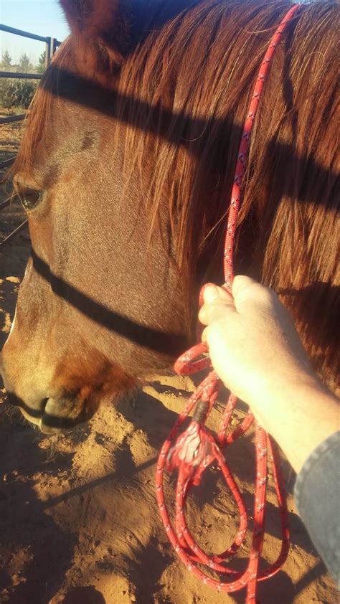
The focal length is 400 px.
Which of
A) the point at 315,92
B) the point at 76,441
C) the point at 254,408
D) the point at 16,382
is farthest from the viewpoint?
the point at 76,441

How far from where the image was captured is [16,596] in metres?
2.03

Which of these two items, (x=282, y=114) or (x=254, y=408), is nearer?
(x=254, y=408)

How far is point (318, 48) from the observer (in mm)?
1129

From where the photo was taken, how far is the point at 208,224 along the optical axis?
4.23 ft

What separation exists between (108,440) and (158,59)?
2.52m

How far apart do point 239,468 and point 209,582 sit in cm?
188

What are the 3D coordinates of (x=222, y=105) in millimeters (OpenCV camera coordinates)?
(155, -579, 1188)

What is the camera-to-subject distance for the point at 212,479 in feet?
9.53

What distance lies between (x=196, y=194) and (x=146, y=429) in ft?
7.79

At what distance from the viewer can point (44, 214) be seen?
4.93 feet

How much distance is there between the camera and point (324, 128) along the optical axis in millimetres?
1112

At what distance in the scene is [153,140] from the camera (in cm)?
126

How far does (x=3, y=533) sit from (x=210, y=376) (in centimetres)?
188

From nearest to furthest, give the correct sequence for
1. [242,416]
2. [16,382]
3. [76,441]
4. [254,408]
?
[254,408]
[16,382]
[76,441]
[242,416]

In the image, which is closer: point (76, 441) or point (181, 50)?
point (181, 50)

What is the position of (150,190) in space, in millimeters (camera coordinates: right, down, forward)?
(-60, -354, 1283)

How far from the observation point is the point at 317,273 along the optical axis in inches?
47.8

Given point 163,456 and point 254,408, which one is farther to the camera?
point 163,456

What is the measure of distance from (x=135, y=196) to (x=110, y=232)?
15cm

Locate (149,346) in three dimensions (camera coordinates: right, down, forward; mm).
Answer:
(-79, 173, 1557)

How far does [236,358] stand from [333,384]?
35.6 inches

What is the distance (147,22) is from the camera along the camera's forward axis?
128 cm
